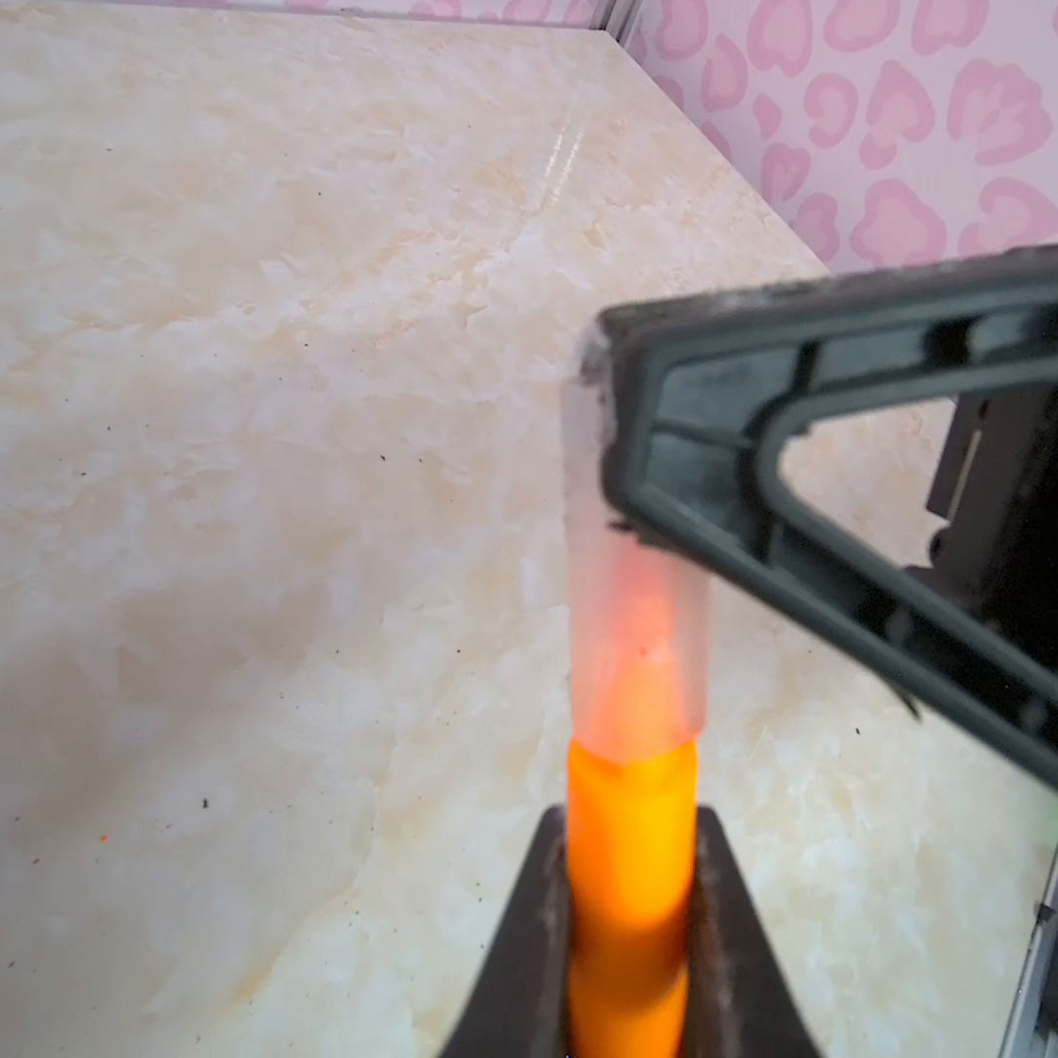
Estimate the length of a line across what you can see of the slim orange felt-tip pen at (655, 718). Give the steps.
Real span ≈ 1.4 cm
Edge pixels: (573, 718), (704, 718)
Span in the image = 704 − 573 = 131 px
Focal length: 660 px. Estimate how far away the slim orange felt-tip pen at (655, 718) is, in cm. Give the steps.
Depth = focal length × real span ÷ span in the image = 660 × 1.4 ÷ 131 = 7.1 cm
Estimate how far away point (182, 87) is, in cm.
38.7
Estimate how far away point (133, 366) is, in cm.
28.7
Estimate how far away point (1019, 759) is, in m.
0.064
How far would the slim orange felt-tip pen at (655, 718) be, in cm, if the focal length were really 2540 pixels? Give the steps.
Depth = focal length × real span ÷ span in the image = 2540 × 1.4 ÷ 131 = 27.1 cm
